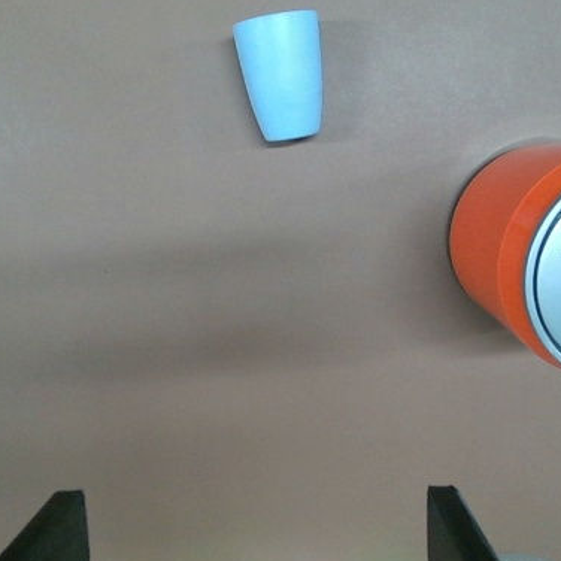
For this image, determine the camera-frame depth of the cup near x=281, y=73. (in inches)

20.2

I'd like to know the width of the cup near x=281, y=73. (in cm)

7.0

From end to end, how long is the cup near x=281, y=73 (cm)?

11.0

